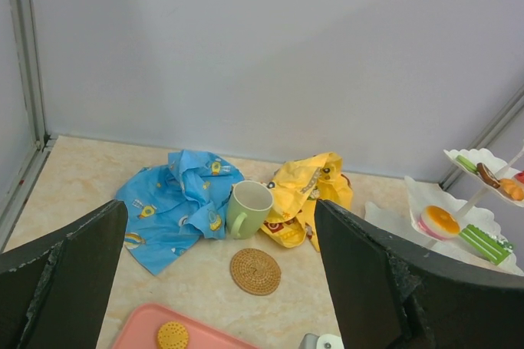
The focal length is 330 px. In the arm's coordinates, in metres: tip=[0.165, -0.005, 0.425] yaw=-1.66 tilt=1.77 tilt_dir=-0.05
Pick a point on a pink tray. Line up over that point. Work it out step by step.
Pink tray: at (152, 314)
Going straight down, the gripper lands: below the picture
Gap right in the picture ≈ -0.017 m
Gap up in the picture ≈ 0.157 m
Picture right, in the arm's axes = (cos(yaw), sin(yaw)) = (cos(-1.66), sin(-1.66)) = (-0.089, -0.996)
Picture up, in the arm's axes = (-sin(yaw), cos(yaw)) = (0.996, -0.089)
Move = gap right * picture right + gap up * picture up = -0.017 * (-0.089, -0.996) + 0.157 * (0.996, -0.089) = (0.158, 0.003) m
Goal = tip + move = (0.165, -0.005) + (0.158, 0.003) = (0.323, -0.002) m
Length of the move = sqrt(0.158^2 + 0.003^2) = 0.158 m
Lined up already (within 0.02 m)? 0.158 >= 0.02, so no
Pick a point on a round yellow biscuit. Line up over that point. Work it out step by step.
Round yellow biscuit: at (172, 333)
Going straight down, the gripper lands: below the picture
Gap right in the picture ≈ 0.018 m
Gap up in the picture ≈ 0.129 m
Picture right, in the arm's axes = (cos(yaw), sin(yaw)) = (cos(-1.66), sin(-1.66)) = (-0.089, -0.996)
Picture up, in the arm's axes = (-sin(yaw), cos(yaw)) = (0.996, -0.089)
Move = gap right * picture right + gap up * picture up = 0.018 * (-0.089, -0.996) + 0.129 * (0.996, -0.089) = (0.127, -0.029) m
Goal = tip + move = (0.165, -0.005) + (0.127, -0.029) = (0.292, -0.034) m
Length of the move = sqrt(0.127^2 + (-0.029)^2) = 0.130 m
Lined up already (within 0.02 m)? 0.130 >= 0.02, so no
